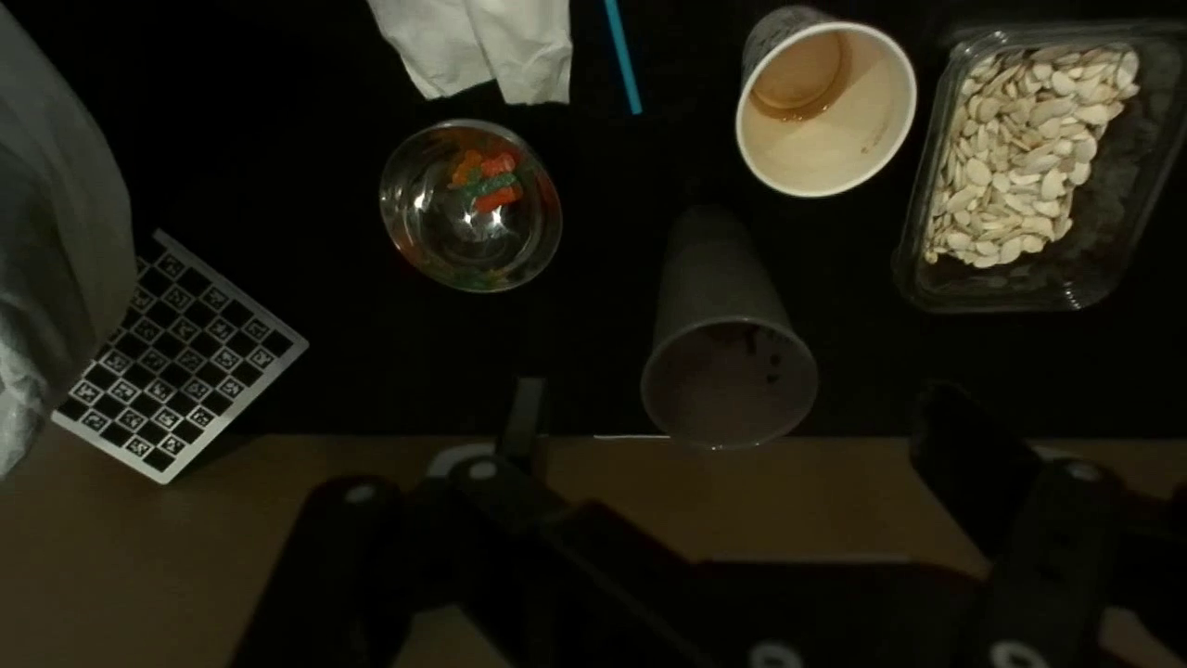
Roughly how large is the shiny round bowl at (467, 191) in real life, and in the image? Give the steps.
True size ≈ 12.1 cm
Edge pixels: (429, 127), (510, 288)
Size in pixels = √((510 − 429)² + (288 − 127)²) = 180 px
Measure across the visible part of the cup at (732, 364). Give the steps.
True size ≈ 12.5 cm
Edge pixels: (716, 448), (755, 254)
Size in pixels = √((755 − 716)² + (448 − 254)²) = 198 px
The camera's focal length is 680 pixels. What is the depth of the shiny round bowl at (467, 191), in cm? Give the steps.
Distance from the camera = focal length × true size / size in pixels = 680 × 12.1 / 180 = 45.7 cm
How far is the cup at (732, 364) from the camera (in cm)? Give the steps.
Distance from the camera = focal length × true size / size in pixels = 680 × 12.5 / 198 = 42.9 cm
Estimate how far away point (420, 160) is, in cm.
44.9
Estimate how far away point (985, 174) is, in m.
0.449
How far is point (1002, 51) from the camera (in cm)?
40.0
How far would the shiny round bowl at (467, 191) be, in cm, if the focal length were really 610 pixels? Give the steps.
Distance from the camera = focal length × true size / size in pixels = 610 × 12.1 / 180 = 41.0 cm
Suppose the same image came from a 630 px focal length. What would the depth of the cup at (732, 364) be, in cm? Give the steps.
Distance from the camera = focal length × true size / size in pixels = 630 × 12.5 / 198 = 39.8 cm
